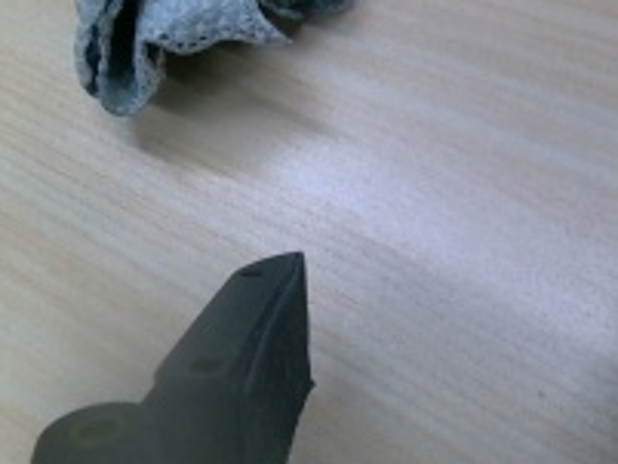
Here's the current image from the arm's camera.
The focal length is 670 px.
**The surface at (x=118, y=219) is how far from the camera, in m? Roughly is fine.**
0.13

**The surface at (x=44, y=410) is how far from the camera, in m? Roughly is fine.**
0.13

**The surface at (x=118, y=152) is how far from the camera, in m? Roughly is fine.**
0.14

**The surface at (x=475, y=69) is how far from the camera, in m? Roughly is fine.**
0.13

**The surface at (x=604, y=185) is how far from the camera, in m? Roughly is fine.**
0.11

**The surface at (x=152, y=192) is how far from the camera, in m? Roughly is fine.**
0.14

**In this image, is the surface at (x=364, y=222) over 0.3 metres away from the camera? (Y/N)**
N.

